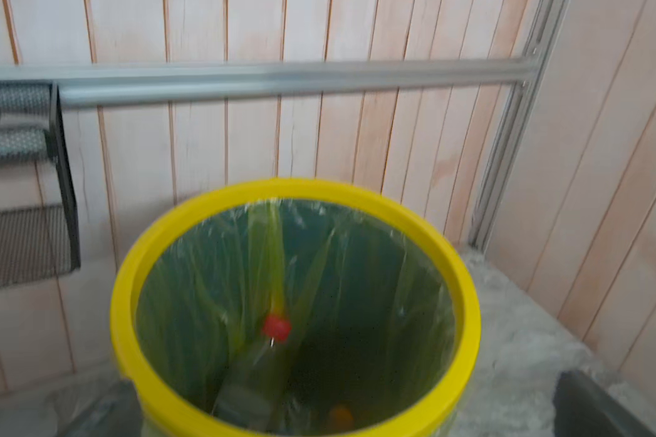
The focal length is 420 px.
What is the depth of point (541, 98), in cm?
79.8
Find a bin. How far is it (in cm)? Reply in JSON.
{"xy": [316, 247], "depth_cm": 46.4}
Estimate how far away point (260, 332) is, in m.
0.484
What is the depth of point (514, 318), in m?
0.746
